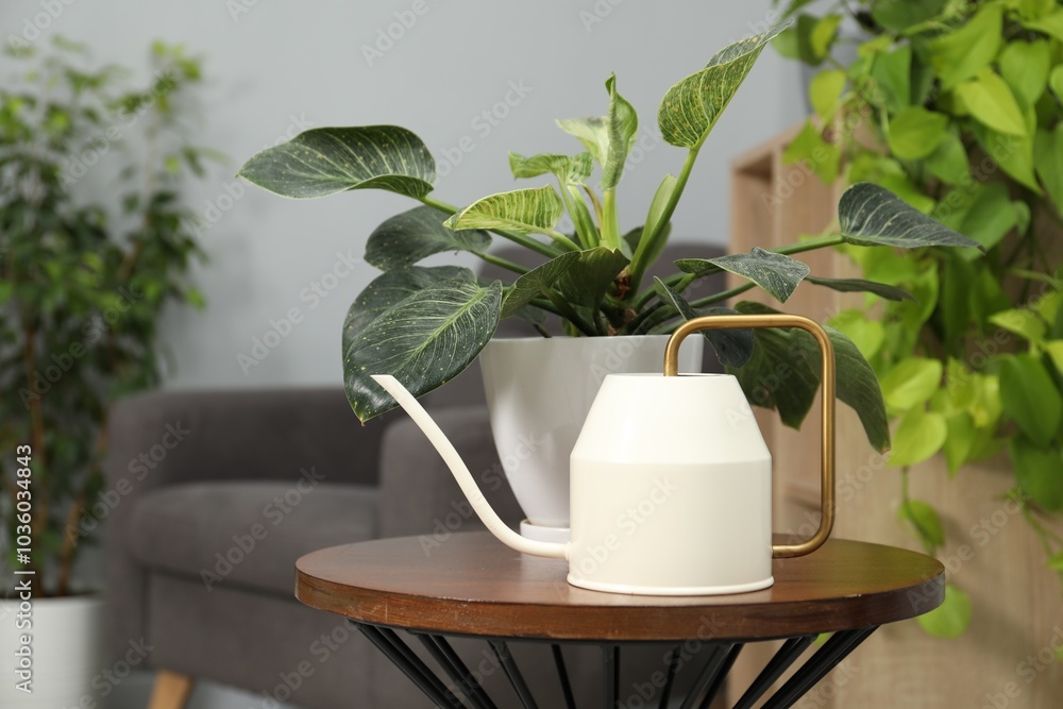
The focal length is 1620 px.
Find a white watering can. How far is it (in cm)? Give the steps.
Position in the image: (667, 480)
Edge pixels: (472, 503), (832, 458)
Apparent size = sqrt((832 - 472)^2 + (503 - 458)^2) = 363 px
True size: about 23.0 cm
Distance = focal length * true size / apparent size = 1620 * 23.0 / 363 = 102.6 cm
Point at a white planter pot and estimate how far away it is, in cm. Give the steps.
Position in the image: (557, 409)
Edge pixels: (510, 486), (606, 337)
Apparent size = sqrt((606 - 510)^2 + (486 - 337)^2) = 177 px
True size: about 12.8 cm
Distance = focal length * true size / apparent size = 1620 * 12.8 / 177 = 117.2 cm
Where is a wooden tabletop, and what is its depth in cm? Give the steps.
Position in the image: (572, 611)
Edge pixels: (296, 585), (939, 601)
Apparent size = sqrt((939 - 296)^2 + (601 - 585)^2) = 643 px
True size: about 40.8 cm
Distance = focal length * true size / apparent size = 1620 * 40.8 / 643 = 102.8 cm
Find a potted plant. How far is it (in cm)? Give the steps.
Position in the image: (575, 267)
Edge pixels: (240, 171), (968, 246)
Apparent size = sqrt((968 - 240)^2 + (246 - 171)^2) = 732 px
True size: about 52.8 cm
Distance = focal length * true size / apparent size = 1620 * 52.8 / 732 = 116.9 cm
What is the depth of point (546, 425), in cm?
117.5
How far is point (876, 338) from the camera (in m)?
1.522
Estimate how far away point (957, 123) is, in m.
1.526
